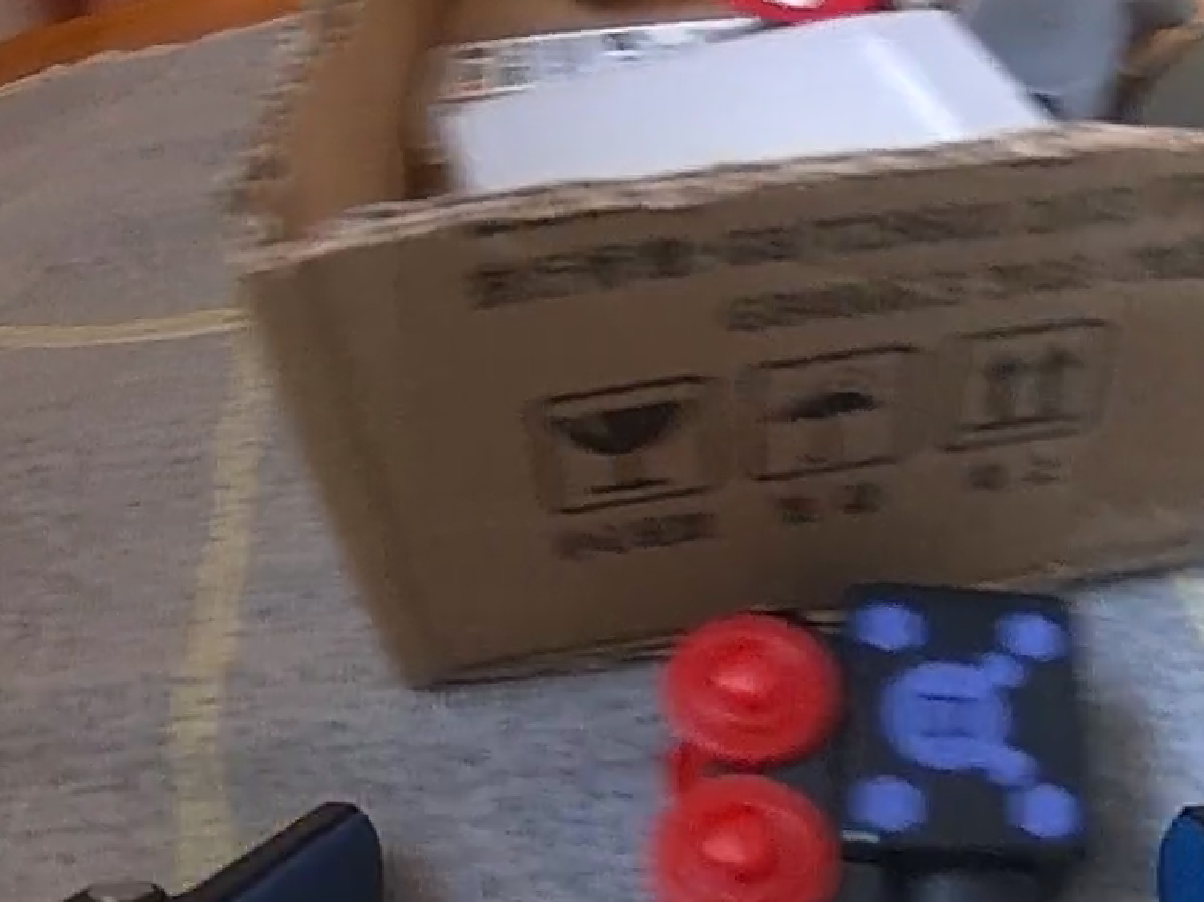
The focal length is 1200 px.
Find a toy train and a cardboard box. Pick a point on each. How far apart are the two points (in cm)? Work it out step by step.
Toy train: at (870, 827), depth ≈ 12.1 cm
Cardboard box: at (586, 421), depth ≈ 13.2 cm
Gap in the image plane ≈ 5.3 cm
Depth gap = 13.2 - 12.1 = 1.1 cm
Total distance = √(gap in the image plane² + depth gap²) = √(5.3² + 1.1²) = 5.4 cm
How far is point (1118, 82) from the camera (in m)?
0.223
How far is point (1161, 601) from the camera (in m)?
0.179
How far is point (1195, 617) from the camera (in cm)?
17.7
